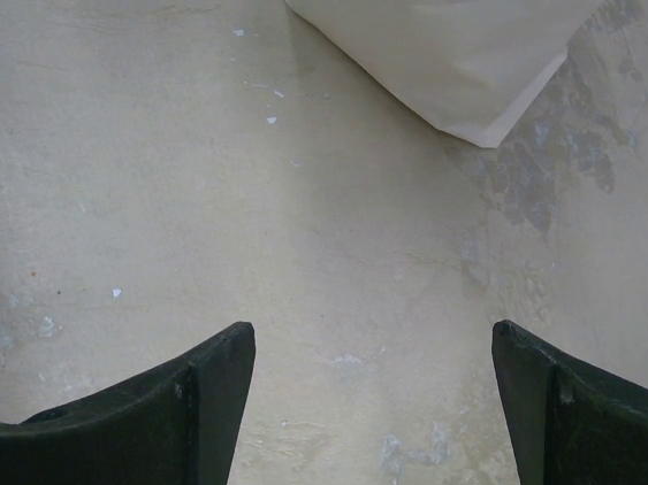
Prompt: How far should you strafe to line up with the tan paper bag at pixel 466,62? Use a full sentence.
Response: The side-to-side move that centers the gripper on the tan paper bag at pixel 466,62 is 6.0 centimeters right.

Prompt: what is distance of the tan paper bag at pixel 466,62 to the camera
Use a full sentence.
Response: From the lens, the tan paper bag at pixel 466,62 is about 28.8 centimeters away.

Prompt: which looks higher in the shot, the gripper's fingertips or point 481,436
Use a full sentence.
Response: The gripper's fingertips are higher in the shot.

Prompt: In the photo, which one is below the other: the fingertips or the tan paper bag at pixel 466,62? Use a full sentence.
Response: In the photo, the fingertips are below the tan paper bag at pixel 466,62.

